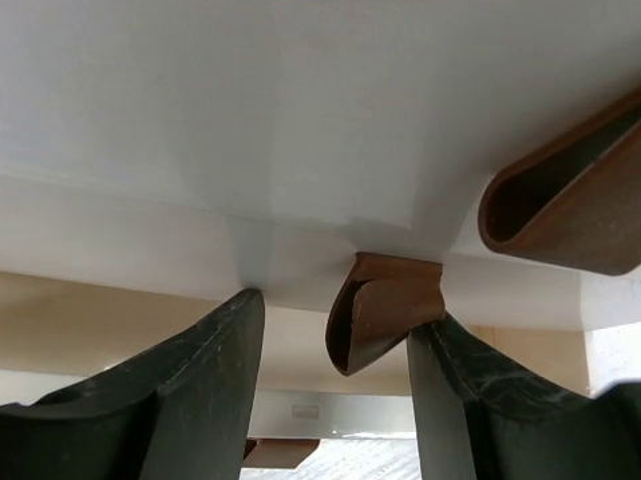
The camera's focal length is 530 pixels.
Is the larger brown handle at (630, 165) more in the foreground than the small brown handle at (386, 308)? -> Yes.
Is pixel (43, 328) more in the foreground than pixel (450, 361)? -> No.
Is pixel (221, 186) more in the foreground than pixel (431, 126)? -> No.
Need depth of pixel (406, 177) from the camera. Report lengths in mm. Tell me briefly. -> Close to 77mm.
how far away is pixel (109, 145) from the camera in this shot
Report lengths in mm. Tell me briefly. -> Depth: 76mm.
How far back from the lens is pixel (126, 179), in mm? Answer in a sentence. -> It's 86mm away.
